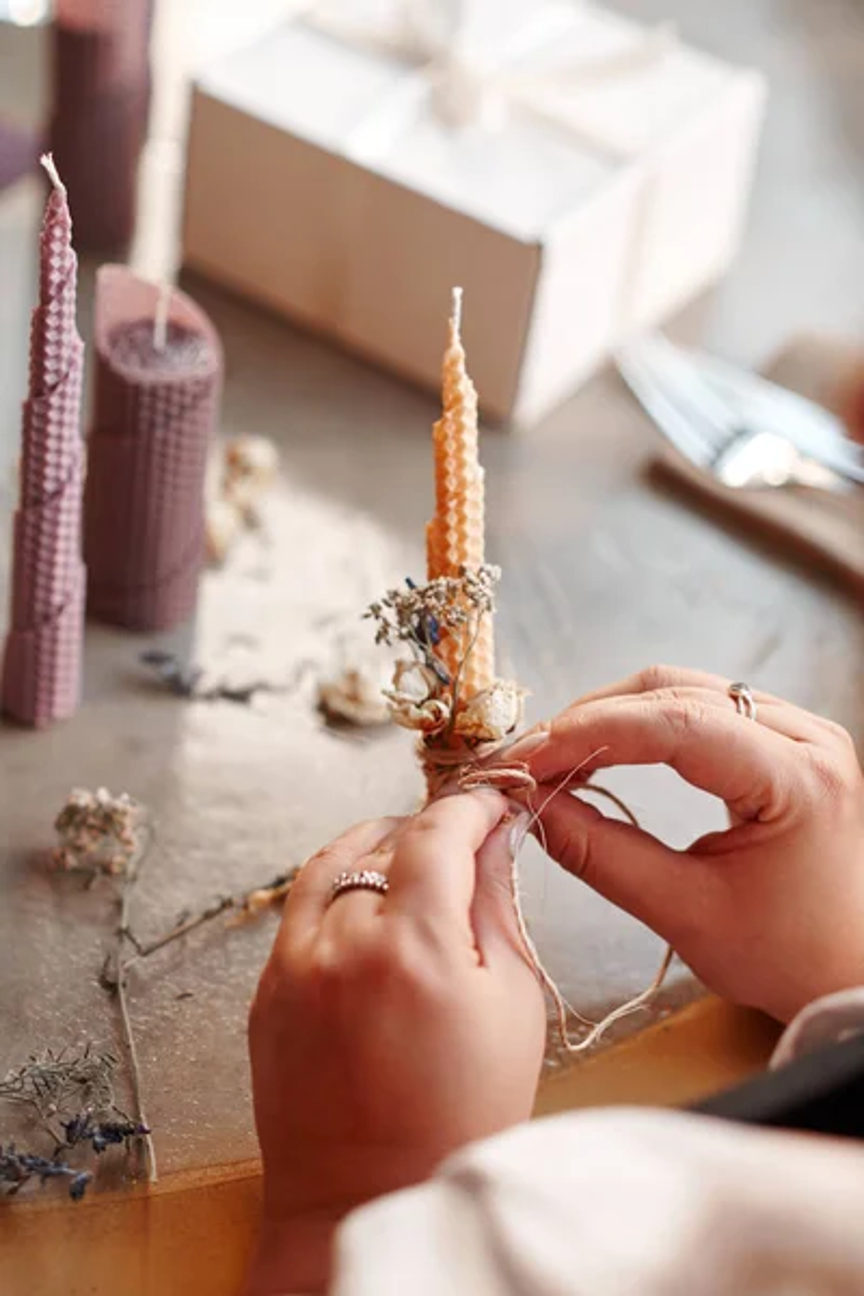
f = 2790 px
What is the true 3D distance from the mauve candle located at (150, 452) to the orange candle located at (461, 508)? Report lengths in cm. Roughly is fine. Answer in JSON. Answer: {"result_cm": 17}
How far away does the mauve candle located at (150, 452) sit from the point where this was shot? Report lengths in cm. Roughly is fine. Answer in JSON. Answer: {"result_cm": 97}
How far away from the viewer does the orange candle located at (461, 508) sit? Report lengths in cm. Roughly is fine. Answer in JSON. Answer: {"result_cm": 84}
How far into the scene is point (186, 495), counting from the camera? Report lengths in cm. Roughly is fine. Answer in JSON. Answer: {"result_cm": 99}
Say whether point (111, 398) is located less than 54 centimeters from the camera that shot this. Answer in JSON. Answer: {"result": false}
depth of point (158, 255)
Report lengths in cm. Roughly is fine. Answer in JSON. Answer: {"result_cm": 122}
